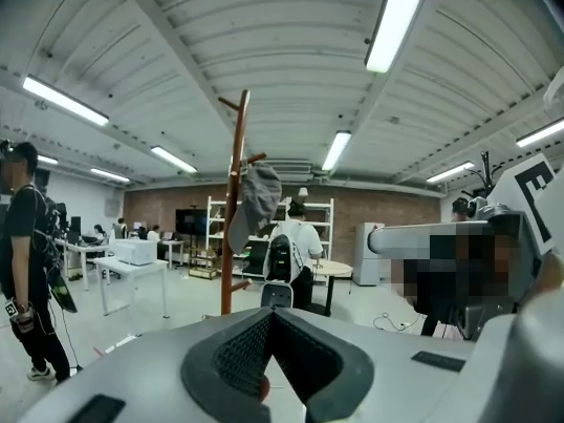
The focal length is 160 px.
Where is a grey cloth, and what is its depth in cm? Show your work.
Location: (260, 187)
Edges: (240, 205), (275, 214)
Apparent size = sqrt((275 - 240)**2 + (214 - 205)**2) = 36 px
True size ~ 9.5 cm
Depth = focal length * true size / apparent size = 160 * 9.5 / 36 = 42.2 cm
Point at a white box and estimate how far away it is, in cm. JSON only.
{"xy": [138, 252], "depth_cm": 137.9}
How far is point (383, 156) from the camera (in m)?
2.678
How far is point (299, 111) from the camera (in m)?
1.855
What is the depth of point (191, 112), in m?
1.826
